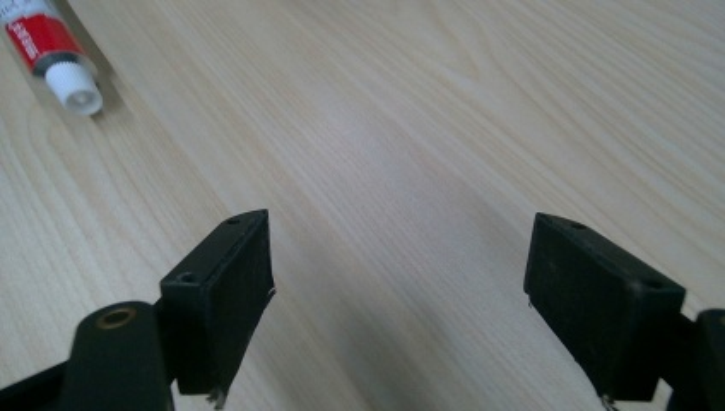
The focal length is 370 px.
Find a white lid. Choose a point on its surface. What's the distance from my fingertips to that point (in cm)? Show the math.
Where the fingertips would meet: pixel (391, 227), depth ≈ 11.2 cm
White lid: pixel (69, 79), depth ≈ 14.3 cm
Ahead = object depth - fingertip depth = 14.3 - 11.2 = 3.1 cm
Right of the fingertips ≈ -12.3 cm
Down from the fingertips ≈ -5.5 cm
Distance = √(ahead² + right² + down²) = √(3.1² + (-12.3)² + (-5.5)²) = 13.8 cm
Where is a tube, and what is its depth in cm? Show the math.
Location: (53, 57)
Opposite edges: (30, 68), (74, 39)
Size in pixels = √((74 - 30)² + (68 - 39)²) = 53 px
Physical size ≈ 2.0 cm
Depth = focal length × physical size / size in pixels = 370 × 2.0 / 53 = 14.0 cm
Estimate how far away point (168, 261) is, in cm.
13.7
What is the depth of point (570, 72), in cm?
18.9
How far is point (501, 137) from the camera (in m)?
0.170
